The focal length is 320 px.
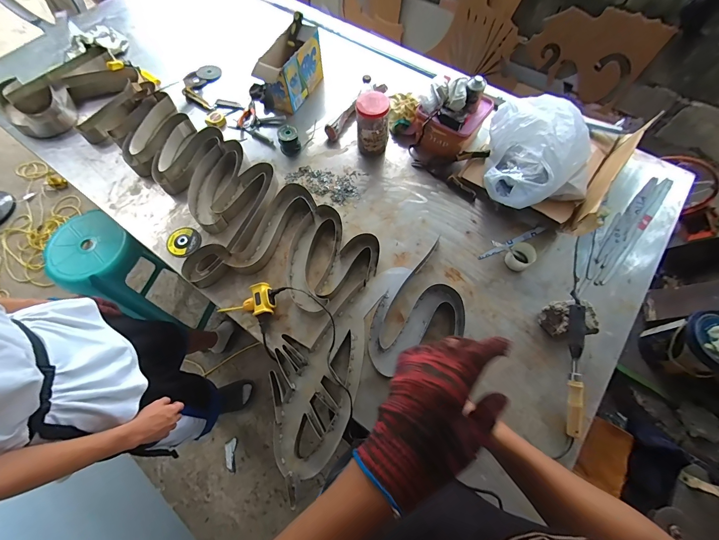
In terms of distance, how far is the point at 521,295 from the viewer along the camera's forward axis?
0.889 metres

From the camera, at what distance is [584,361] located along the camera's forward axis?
0.790m

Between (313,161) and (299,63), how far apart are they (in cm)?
33.8

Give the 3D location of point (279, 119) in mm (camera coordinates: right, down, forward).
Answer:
(-292, -550, 1157)

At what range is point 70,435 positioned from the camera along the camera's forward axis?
56.4 cm

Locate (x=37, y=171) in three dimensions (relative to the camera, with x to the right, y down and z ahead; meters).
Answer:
(-2.090, -0.636, 2.052)

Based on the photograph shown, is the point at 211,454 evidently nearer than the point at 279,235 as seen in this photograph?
No

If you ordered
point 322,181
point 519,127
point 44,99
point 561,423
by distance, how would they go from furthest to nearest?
point 44,99
point 322,181
point 519,127
point 561,423

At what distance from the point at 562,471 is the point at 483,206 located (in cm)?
73.7

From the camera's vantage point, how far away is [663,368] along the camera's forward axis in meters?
1.385

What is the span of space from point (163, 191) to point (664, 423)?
2161 mm

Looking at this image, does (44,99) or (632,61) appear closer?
(44,99)

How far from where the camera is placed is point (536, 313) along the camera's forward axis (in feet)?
2.781

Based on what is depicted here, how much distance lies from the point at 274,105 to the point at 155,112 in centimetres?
41.1

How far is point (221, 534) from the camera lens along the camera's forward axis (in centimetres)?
126.1

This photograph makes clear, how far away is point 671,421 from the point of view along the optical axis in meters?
1.347

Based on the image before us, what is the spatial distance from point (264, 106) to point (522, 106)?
868mm

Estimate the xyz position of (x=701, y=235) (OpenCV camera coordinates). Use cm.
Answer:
(159.3, -15.9, 147.5)

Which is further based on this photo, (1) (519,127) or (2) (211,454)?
(2) (211,454)

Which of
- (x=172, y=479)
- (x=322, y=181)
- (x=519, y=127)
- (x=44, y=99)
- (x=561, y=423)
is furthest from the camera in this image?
(x=172, y=479)

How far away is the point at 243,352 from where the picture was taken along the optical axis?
5.116 ft

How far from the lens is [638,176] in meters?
1.155

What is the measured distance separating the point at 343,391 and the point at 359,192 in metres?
0.611
